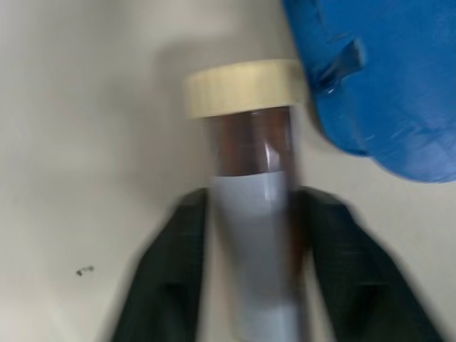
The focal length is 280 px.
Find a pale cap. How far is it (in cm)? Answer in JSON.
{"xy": [242, 87], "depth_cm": 7.6}
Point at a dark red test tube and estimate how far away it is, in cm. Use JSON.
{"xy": [253, 192], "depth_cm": 8.4}
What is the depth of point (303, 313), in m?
0.094
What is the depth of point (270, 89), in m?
0.078
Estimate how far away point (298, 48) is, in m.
0.084
